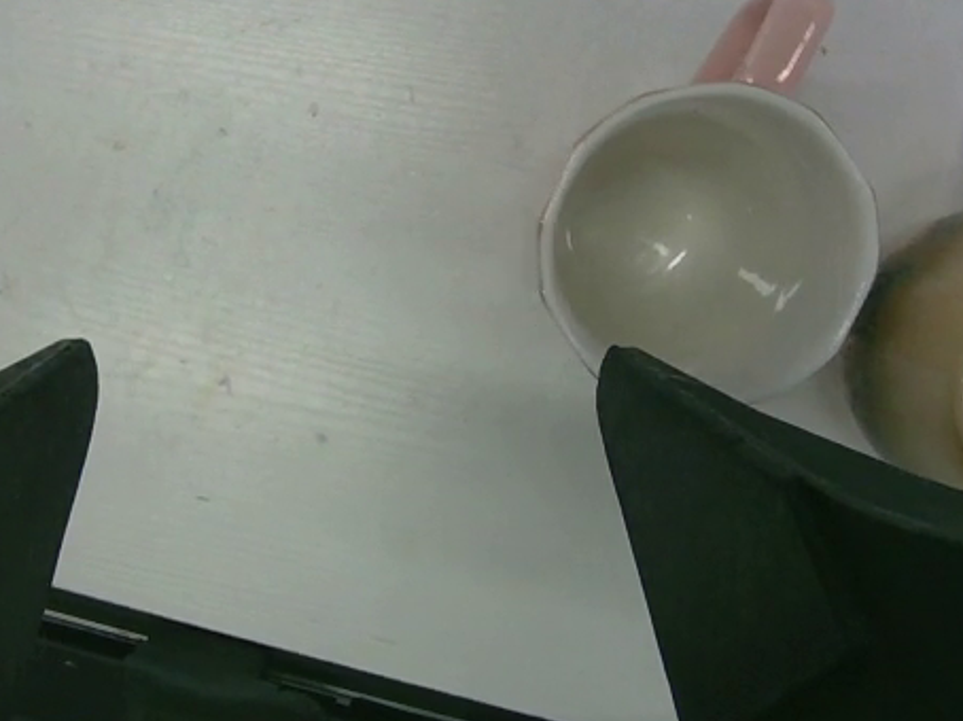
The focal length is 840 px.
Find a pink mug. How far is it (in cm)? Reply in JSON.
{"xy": [660, 234], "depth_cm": 31.6}
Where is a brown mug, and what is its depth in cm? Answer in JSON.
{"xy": [944, 357], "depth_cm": 23.1}
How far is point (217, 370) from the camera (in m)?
0.341
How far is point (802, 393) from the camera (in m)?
0.314
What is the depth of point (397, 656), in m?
0.342
